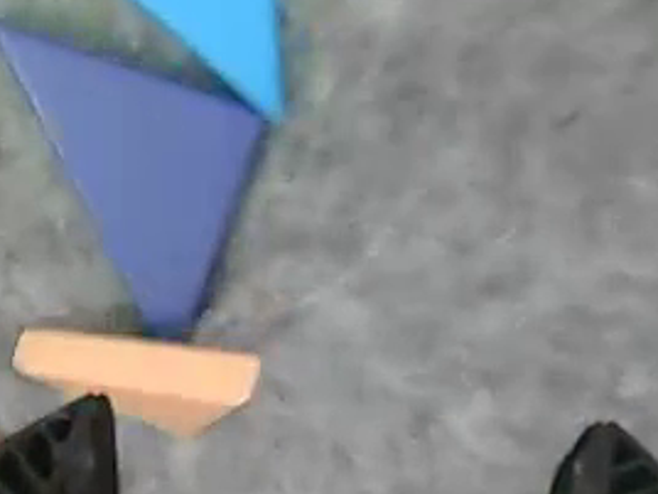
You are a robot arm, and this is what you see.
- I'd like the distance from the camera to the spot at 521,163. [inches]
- 8.1 inches
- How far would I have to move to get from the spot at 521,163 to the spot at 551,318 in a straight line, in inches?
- 1.2 inches
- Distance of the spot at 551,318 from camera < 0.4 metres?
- Yes
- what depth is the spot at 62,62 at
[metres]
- 0.179 metres
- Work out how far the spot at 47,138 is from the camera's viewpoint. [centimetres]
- 18.8 centimetres
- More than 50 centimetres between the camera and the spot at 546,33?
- No
